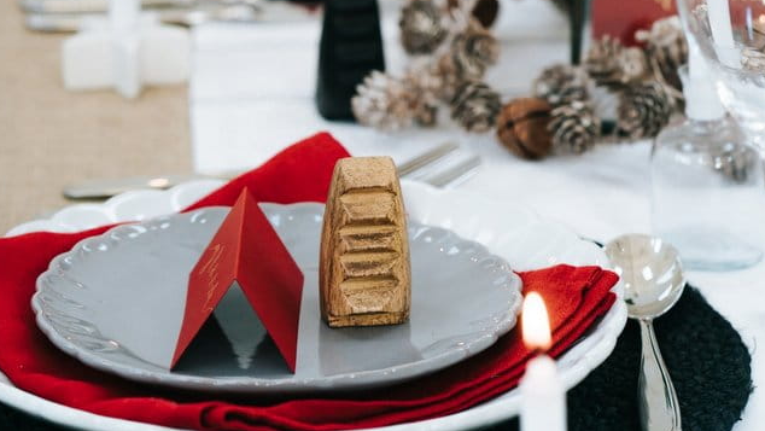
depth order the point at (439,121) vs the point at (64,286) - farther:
the point at (439,121)
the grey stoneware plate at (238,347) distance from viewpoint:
115.5 cm
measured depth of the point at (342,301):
116.7 cm
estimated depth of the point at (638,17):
147.1 cm
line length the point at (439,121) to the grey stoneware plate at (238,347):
34.4 cm
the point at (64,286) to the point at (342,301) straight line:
12.2 cm
